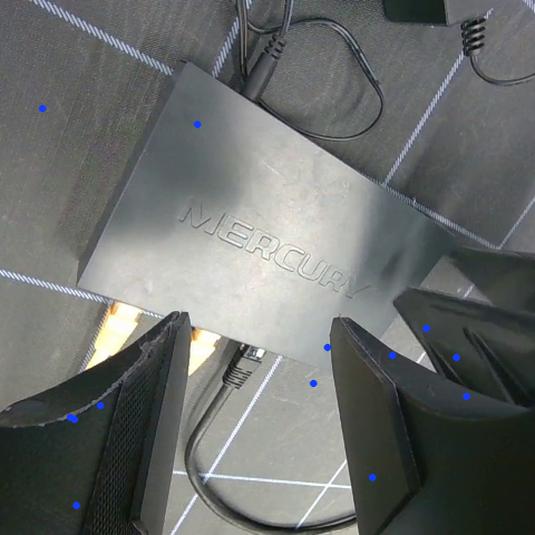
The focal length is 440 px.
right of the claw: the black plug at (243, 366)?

no

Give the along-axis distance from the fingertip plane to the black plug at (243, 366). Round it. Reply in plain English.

3 cm forward.

